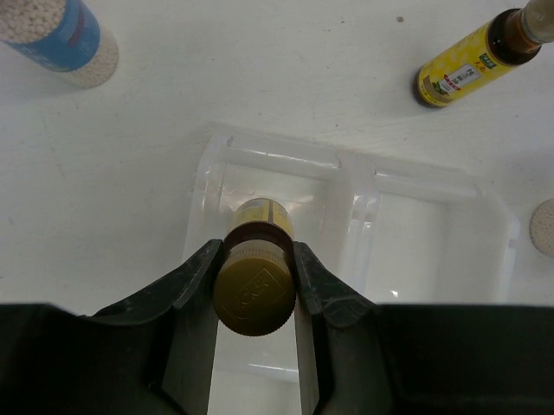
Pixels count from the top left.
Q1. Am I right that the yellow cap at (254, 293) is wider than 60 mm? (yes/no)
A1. No

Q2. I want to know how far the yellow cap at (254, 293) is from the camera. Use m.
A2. Approximately 0.107 m

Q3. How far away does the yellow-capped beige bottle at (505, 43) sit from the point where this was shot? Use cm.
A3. Approximately 21.6 cm

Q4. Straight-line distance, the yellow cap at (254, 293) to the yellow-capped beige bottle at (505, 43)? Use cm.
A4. Approximately 23.2 cm

